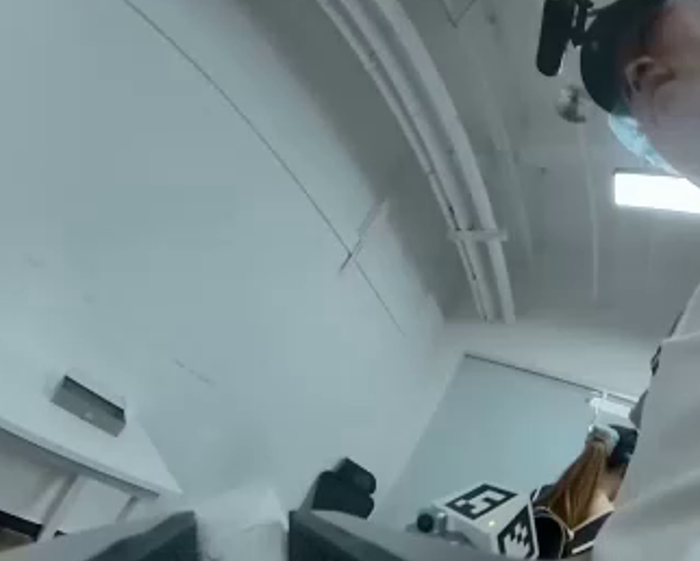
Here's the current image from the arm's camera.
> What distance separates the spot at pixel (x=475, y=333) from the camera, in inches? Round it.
103 in
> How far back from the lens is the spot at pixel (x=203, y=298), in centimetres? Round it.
123 cm
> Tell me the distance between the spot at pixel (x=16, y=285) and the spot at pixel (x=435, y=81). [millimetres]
1803 mm
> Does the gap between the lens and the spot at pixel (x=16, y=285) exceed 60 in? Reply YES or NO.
NO
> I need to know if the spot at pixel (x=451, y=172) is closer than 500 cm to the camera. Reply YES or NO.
YES
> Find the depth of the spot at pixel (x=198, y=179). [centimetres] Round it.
120 cm
